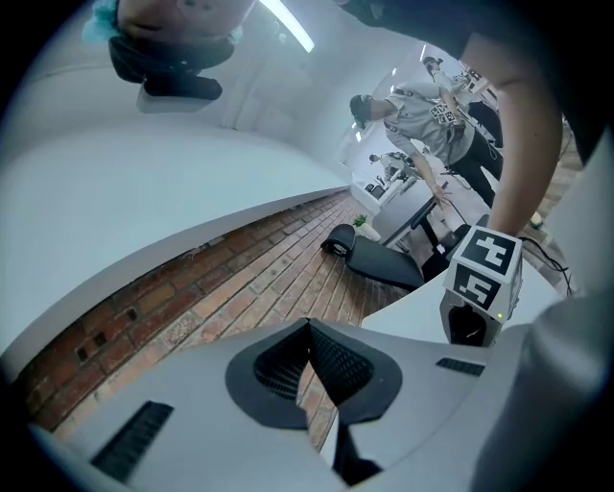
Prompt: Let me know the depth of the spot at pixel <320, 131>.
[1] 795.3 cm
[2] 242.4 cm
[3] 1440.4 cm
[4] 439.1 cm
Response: [2] 242.4 cm

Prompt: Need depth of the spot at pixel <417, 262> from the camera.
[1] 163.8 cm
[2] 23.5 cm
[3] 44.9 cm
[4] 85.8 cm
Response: [1] 163.8 cm

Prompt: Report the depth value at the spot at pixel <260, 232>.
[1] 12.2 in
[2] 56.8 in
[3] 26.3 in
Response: [3] 26.3 in

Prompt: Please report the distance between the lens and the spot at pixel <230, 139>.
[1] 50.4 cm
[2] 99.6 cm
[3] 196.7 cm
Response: [2] 99.6 cm

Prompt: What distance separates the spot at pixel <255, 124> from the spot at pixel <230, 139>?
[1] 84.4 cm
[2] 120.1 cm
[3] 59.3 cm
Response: [2] 120.1 cm

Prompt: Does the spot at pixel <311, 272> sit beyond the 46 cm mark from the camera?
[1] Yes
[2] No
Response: [1] Yes

